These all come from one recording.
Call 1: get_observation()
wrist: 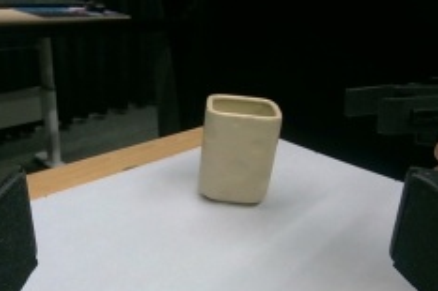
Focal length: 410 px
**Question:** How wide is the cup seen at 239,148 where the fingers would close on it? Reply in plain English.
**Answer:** It's about 3.2 in across.

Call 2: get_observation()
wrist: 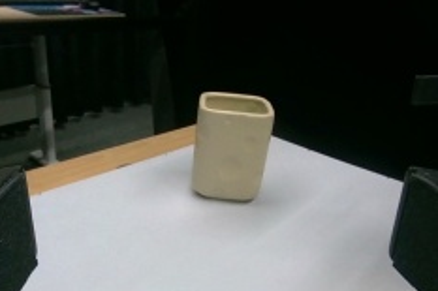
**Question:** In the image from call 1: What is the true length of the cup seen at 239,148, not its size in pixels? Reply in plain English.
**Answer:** Somewhere around 5.2 in.

